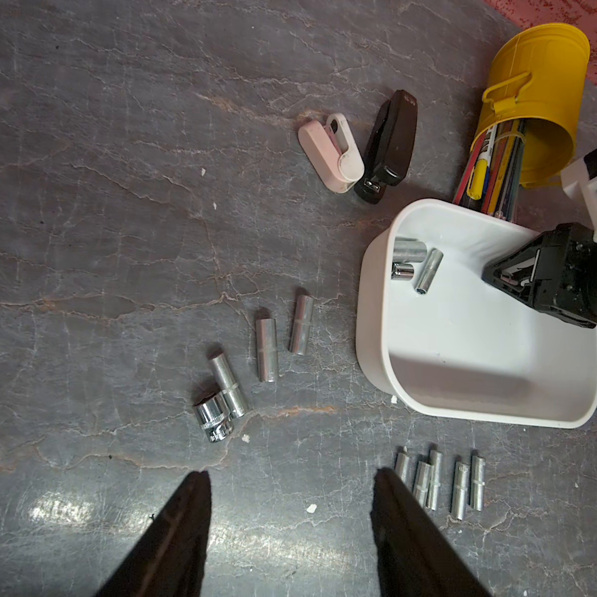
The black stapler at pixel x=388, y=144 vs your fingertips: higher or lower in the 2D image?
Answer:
In the 2D image, the black stapler at pixel x=388, y=144 appears higher than the fingertips.
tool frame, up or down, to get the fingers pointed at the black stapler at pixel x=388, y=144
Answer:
For pointing at the black stapler at pixel x=388, y=144, the required vertical shift in the gripper frame is up.
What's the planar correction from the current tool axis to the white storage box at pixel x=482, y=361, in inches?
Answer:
You'd move 8.0 in to the right and 5.1 in down.
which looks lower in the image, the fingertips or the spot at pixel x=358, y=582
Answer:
The spot at pixel x=358, y=582 is lower in the image.
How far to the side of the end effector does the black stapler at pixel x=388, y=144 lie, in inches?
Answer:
Close to 3.5 in to the right.
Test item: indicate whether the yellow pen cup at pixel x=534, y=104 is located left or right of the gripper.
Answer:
Going by the photo, right.
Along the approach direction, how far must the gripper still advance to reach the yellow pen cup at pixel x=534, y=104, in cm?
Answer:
Estimated 30.1 cm.
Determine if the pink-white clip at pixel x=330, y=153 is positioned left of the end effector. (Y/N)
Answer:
N
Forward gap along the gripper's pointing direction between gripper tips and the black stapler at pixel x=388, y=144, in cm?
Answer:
Something like 26.7 cm.
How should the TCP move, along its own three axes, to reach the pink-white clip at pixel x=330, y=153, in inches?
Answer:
The fingertips will meet the pink-white clip at pixel x=330, y=153 after a gripper-frame move of 1.4 in to the right, 2.3 in up and 10.4 in forward.
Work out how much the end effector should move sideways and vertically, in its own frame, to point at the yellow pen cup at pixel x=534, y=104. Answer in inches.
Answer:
The alignment correction needed for the yellow pen cup at pixel x=534, y=104 in the end effector's frame is 9.2 in to the right and 3.8 in up.
